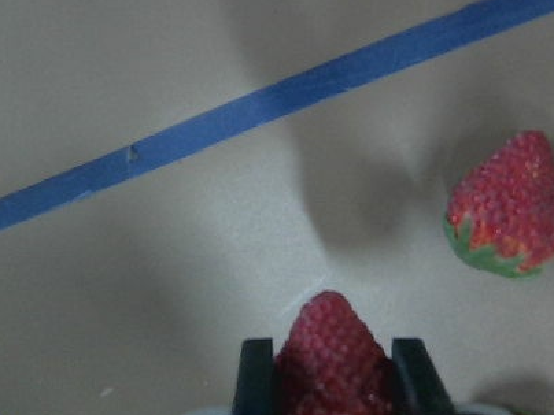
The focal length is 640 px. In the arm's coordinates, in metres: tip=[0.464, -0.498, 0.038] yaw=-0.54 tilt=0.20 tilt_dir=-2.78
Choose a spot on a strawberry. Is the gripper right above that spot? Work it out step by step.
Strawberry: at (509, 222)
Where the gripper would land: (333, 378)
Error right in the picture ≈ 0.043 m
Error up in the picture ≈ 0.039 m
Picture right, in the arm's axes = (cos(yaw), sin(yaw)) = (cos(-0.54), sin(-0.54)) = (0.858, -0.514)
Picture up, in the arm's axes = (-sin(yaw), cos(yaw)) = (0.514, 0.858)
Move = error right × picture right + error up × picture up = 0.043 × (0.858, -0.514) + 0.039 × (0.514, 0.858) = (0.057, 0.011) m
Goal = tip + move = (0.464, -0.498) + (0.057, 0.011) = (0.521, -0.487) m
Length of the move = √(0.057² + 0.011²) = 0.058 m
Lined up (within 0.02 m)? 0.058 ≥ 0.02, so no
